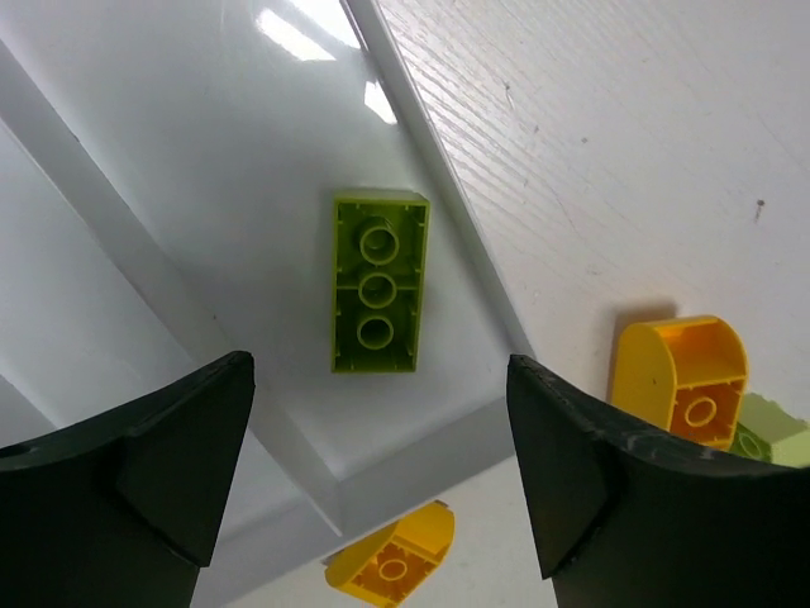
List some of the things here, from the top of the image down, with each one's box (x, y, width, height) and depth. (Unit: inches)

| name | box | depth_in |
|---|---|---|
| white plastic tray | [0, 0, 530, 605] | 6.6 |
| green toy brick | [332, 190, 97, 182] | 6.6 |
| yellow toy brick | [611, 315, 137, 135] | 7.3 |
| light green toy brick | [730, 394, 80, 73] | 9.0 |
| yellow toy brick | [325, 502, 129, 106] | 9.2 |

